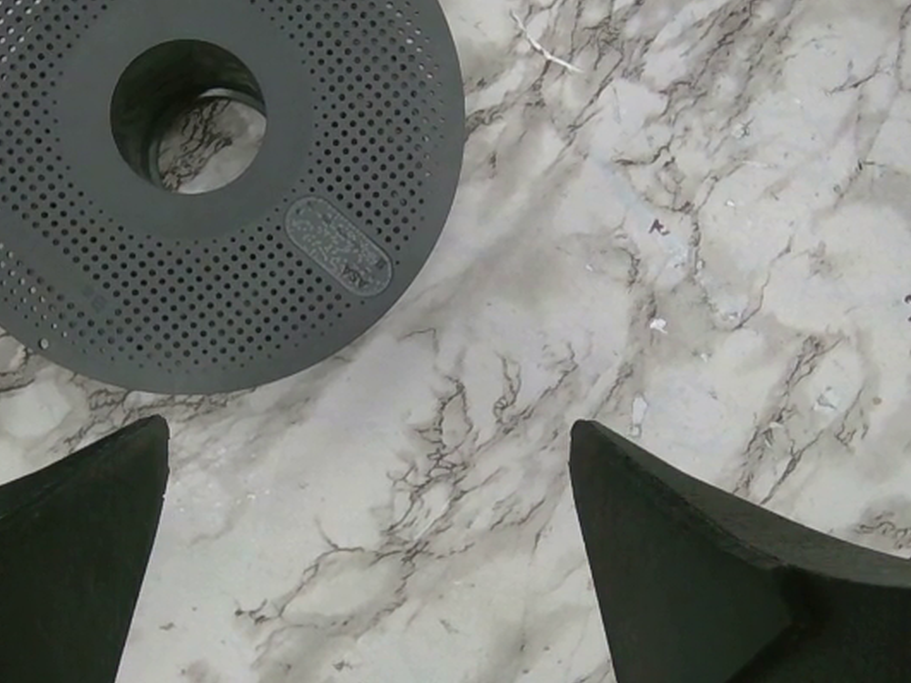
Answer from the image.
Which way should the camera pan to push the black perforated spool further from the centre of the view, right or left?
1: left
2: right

2

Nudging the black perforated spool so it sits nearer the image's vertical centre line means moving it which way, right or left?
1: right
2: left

1

